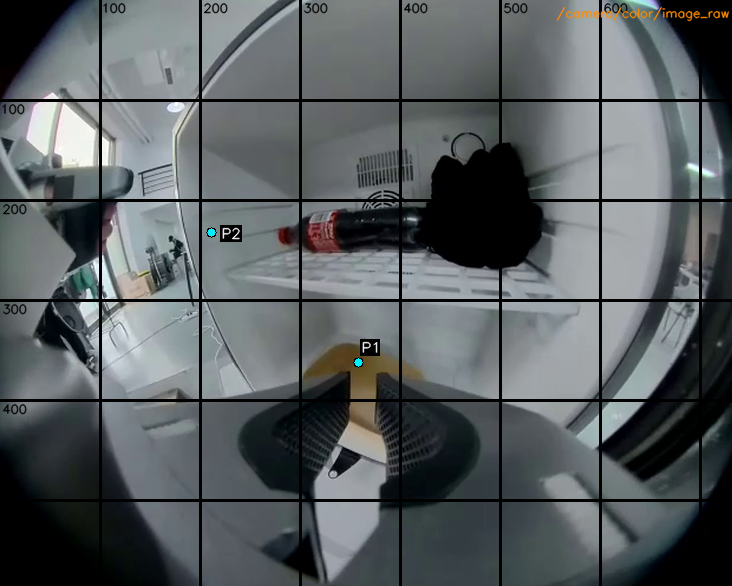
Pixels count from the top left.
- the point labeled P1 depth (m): 0.28
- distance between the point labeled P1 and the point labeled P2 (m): 0.29
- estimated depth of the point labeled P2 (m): 0.19
